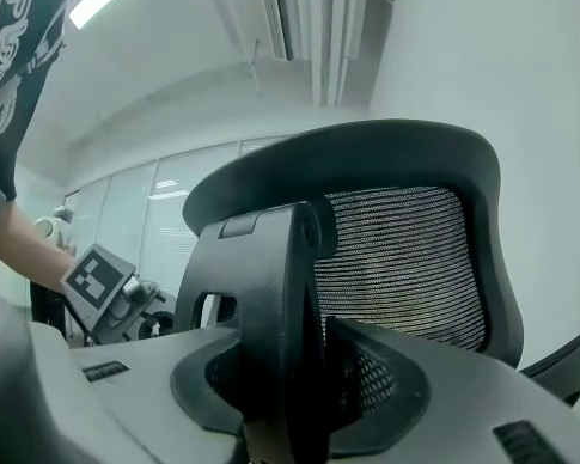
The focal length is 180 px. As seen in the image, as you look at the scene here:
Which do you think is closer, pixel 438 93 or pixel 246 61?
pixel 438 93

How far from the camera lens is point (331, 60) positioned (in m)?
1.181

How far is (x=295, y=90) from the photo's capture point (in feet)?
5.899

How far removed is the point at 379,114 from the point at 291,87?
3.756 ft

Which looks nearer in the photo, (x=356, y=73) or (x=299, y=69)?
(x=356, y=73)

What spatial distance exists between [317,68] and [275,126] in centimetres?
70.7

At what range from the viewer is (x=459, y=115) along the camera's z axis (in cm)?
49.6

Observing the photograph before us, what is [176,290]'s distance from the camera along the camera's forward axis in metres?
1.513

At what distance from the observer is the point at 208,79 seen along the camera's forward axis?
1840mm

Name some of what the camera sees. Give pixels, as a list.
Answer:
- thick black strut [269, 312]

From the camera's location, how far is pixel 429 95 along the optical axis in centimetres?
64.6

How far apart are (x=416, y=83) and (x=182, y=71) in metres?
2.620

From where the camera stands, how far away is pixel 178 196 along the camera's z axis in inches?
68.23

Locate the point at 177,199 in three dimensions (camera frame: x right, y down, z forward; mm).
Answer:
(-1182, -332, 1730)

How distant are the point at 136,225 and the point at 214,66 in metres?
2.118

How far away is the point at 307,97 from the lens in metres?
1.756

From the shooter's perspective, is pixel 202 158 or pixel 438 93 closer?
pixel 438 93

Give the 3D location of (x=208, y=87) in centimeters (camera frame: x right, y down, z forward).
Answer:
(-115.8, -195.7, 197.2)
